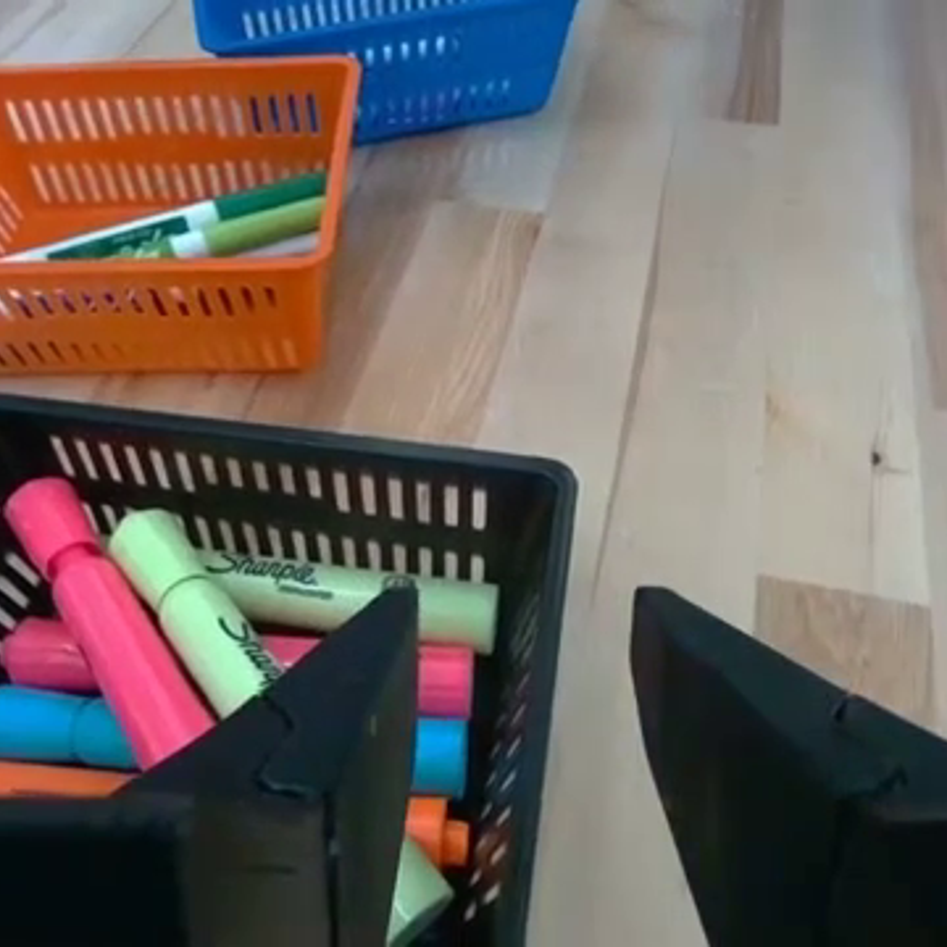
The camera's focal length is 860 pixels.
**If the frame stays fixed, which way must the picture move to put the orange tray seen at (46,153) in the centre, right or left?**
Right

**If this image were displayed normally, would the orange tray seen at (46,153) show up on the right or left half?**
Left

